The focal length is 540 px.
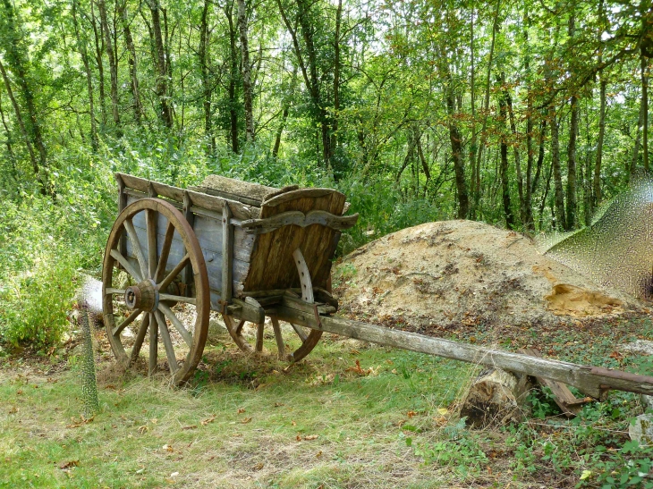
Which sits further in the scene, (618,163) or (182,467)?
(618,163)

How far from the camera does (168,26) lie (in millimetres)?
19828

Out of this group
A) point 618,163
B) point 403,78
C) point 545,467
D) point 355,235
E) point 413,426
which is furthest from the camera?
point 618,163

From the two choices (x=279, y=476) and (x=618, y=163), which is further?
(x=618, y=163)

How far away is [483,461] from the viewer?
2.99m

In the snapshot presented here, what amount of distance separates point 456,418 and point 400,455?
0.60 meters

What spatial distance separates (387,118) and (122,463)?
32.2ft

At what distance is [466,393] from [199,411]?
2016mm

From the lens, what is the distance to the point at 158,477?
10.3ft

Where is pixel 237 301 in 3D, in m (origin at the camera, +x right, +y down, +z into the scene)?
(-0.73, 0.47, 4.45)

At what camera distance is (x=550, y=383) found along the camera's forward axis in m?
3.62

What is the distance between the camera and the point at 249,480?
3.04 m

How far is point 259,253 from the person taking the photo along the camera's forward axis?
173 inches

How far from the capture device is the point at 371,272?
26.2 ft

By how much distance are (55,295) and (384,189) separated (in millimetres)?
5672

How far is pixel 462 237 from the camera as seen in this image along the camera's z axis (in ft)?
26.2

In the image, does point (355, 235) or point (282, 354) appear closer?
point (282, 354)

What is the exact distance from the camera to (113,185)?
7695mm

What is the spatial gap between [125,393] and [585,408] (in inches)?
140

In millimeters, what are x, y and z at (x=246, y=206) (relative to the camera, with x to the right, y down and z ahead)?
(-630, -303, 4246)

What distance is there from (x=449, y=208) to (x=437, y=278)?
6.17 metres

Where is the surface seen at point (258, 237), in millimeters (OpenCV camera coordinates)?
(-536, -57, 4285)

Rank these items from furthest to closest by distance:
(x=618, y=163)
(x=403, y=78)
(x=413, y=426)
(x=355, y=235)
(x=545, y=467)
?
(x=618, y=163) > (x=403, y=78) > (x=355, y=235) > (x=413, y=426) > (x=545, y=467)
